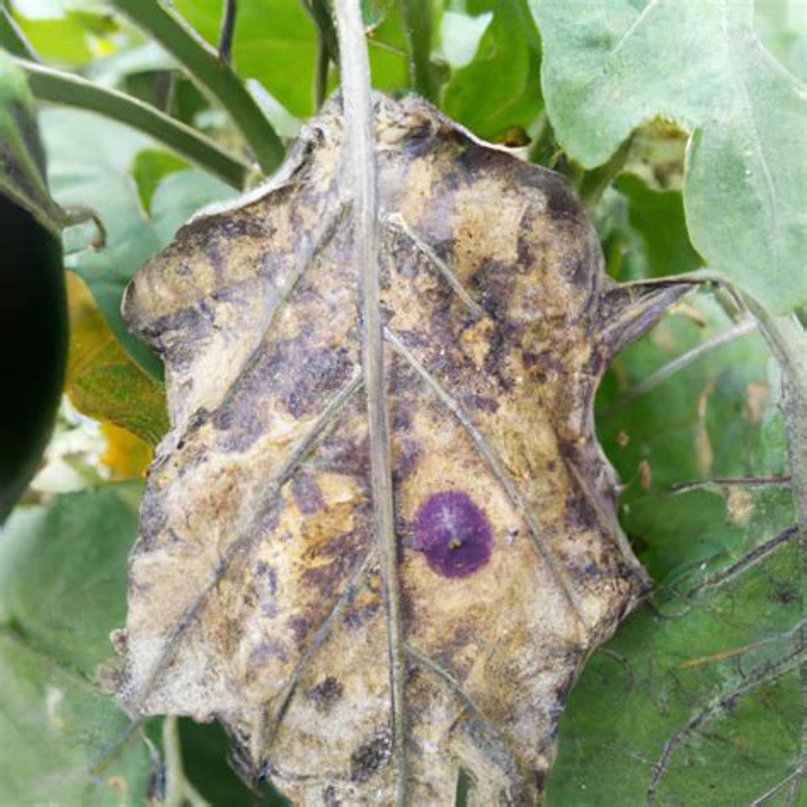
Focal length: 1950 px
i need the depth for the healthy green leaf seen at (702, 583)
About 17.0 inches from the camera.

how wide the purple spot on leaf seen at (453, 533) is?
Somewhere near 0.7 inches.

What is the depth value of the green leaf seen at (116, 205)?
It's about 19.6 inches away.

